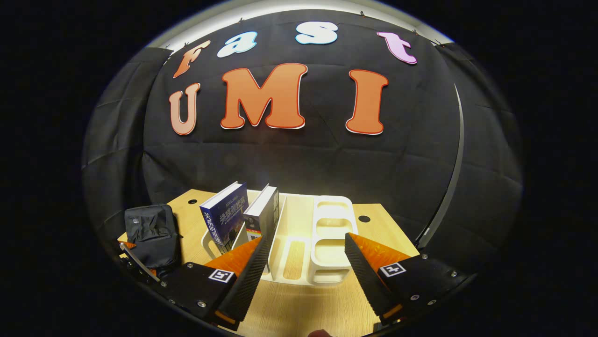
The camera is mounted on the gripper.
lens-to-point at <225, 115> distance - 56.1 centimeters
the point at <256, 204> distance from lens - 27.8 centimeters
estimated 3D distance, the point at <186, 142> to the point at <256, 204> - 70.9 centimeters
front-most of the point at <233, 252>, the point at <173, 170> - the point at <233, 252>
